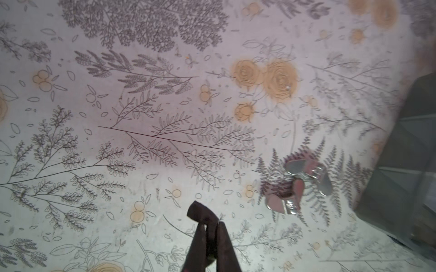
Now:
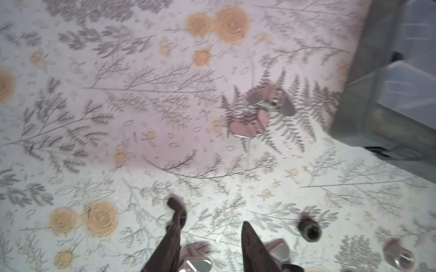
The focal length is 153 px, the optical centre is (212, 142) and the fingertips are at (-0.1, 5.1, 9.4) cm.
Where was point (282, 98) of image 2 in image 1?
[322, 176]
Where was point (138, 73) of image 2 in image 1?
[170, 118]
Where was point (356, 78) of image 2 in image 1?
[395, 167]
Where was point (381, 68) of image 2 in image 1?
[427, 172]
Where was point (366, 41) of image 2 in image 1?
[406, 127]
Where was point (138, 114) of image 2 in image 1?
[165, 168]
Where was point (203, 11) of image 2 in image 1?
[254, 59]
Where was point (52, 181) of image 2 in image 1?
[47, 237]
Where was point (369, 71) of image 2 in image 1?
[413, 167]
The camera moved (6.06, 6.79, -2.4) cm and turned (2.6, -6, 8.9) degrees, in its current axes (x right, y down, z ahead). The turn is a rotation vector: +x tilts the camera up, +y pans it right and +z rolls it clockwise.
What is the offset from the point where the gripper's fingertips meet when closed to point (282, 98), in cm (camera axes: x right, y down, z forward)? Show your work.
In image 1: (322, 176)
Lens distortion: small
With the camera's turn undone = (322, 176) rotated by (-2.6, 6, -8.9) degrees = (355, 166)
Parallax in x = 355 - 282 = 73 px
Pixels from centre = 355 - 212 = 143 px
Depth = (focal length · move right - pixels from centre · move ahead) / parallax = (153 · 6.06 - 143 · (-2.4)) / 73 = (927.18 - (-343.2)) / 73 = 1270.38 / 73 = 17.4 cm
Right of the camera ≈ 8.1 cm
Down from the camera ≈ -4.7 cm
Offset = (right, down, depth) - fingertips = (8.1, -4.7, 17.4) - (-0.1, 5.1, 9.4) = (8.2, -9.8, 8.0) cm
If I closed now, would that point be between the fingertips? no
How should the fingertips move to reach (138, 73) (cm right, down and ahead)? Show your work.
In image 1: (170, 118)
Lens distortion: small
With the camera's turn undone = (170, 118) rotated by (-2.6, 6, -8.9) degrees = (184, 131)
Parallax in y = 131 - 73 = 58 px
Pixels from centre = 131 - 142 = -11 px
Depth = (focal length · move down - pixels from centre · move ahead) / parallax = (153 · 6.79 - (-11) · (-2.4)) / 58 = (1038.87 - 26.4) / 58 = 1012.47 / 58 = 17.5 cm
Right of the camera ≈ -8.4 cm
Down from the camera ≈ -7.4 cm
Offset = (right, down, depth) - fingertips = (-8.4, -7.4, 17.5) - (-0.1, 5.1, 9.4) = (-8.3, -12.5, 8.1) cm
If I closed now, would that point be between the fingertips? no
